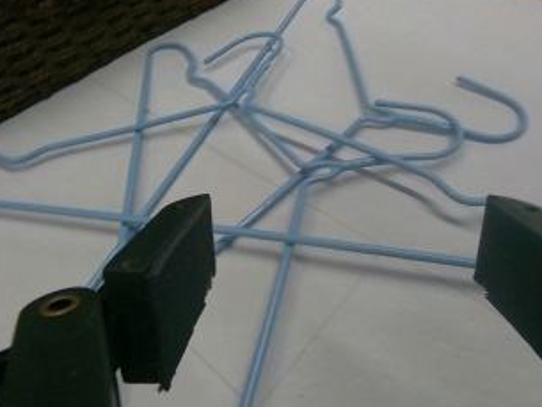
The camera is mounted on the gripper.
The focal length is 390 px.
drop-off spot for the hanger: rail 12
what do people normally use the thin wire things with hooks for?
hanging up clothes
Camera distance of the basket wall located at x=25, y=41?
roughly 29.3 centimetres
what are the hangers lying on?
they're lying on a white surface.
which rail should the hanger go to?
it should go to rail 12.
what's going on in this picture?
a few thin light blue hangers lie tangled on a white surface, with dark gripper fingers in front and something brown and woven in the top left corner.
